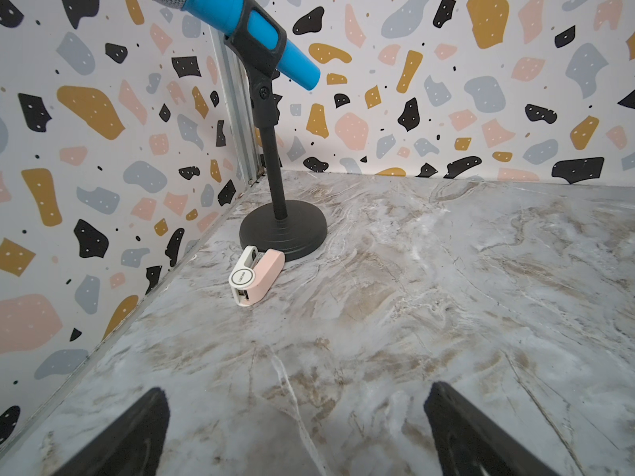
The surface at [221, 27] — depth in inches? 8.6 in.
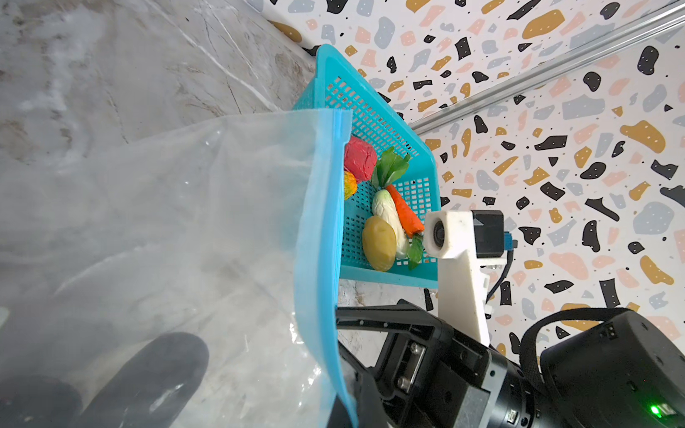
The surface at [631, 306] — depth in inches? 20.1 in.
